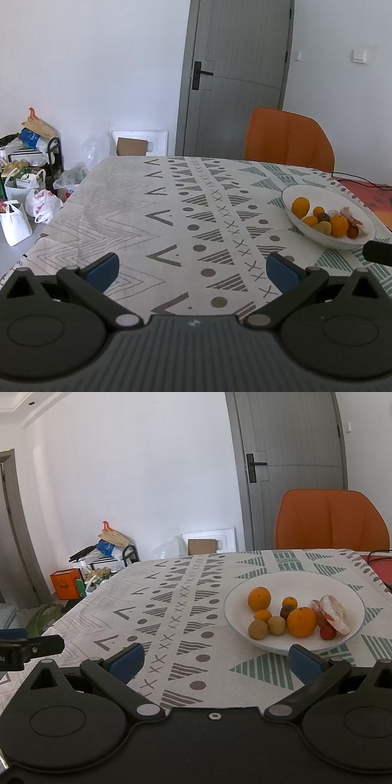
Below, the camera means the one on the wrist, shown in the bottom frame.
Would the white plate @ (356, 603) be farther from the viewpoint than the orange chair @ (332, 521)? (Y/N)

N

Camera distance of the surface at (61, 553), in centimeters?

234.4

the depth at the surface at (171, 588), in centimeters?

47.8

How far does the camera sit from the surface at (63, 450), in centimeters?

173.3

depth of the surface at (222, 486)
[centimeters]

164.4

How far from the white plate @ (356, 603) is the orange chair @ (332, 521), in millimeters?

627

